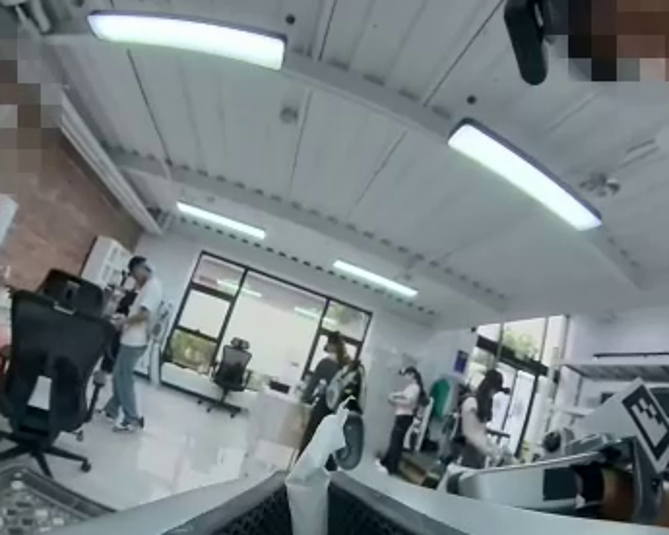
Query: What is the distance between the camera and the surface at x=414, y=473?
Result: 11 feet
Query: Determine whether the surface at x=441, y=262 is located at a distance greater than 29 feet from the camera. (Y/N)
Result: N
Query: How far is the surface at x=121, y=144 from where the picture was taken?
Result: 10 feet
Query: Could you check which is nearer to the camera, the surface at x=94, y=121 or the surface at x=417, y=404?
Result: The surface at x=94, y=121
